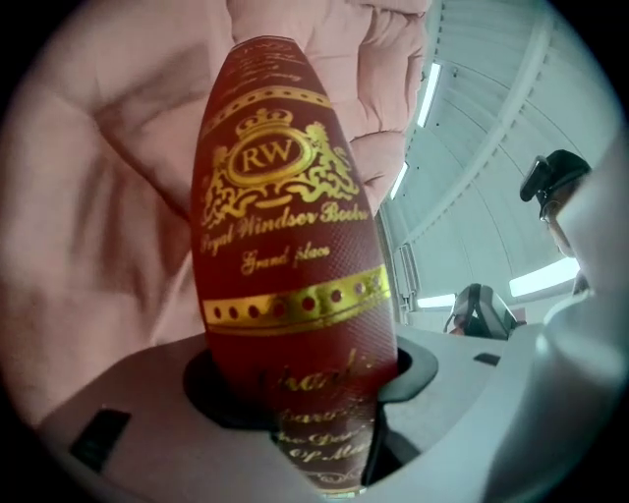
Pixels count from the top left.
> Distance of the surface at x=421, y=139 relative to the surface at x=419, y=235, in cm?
231.0 centimeters
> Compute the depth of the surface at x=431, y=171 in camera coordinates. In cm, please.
241.1 centimeters
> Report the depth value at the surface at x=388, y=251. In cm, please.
444.0 centimeters
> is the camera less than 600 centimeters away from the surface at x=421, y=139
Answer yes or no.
Yes
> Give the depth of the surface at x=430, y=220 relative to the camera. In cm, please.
267.3 centimeters
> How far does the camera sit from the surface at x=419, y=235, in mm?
3262 millimeters
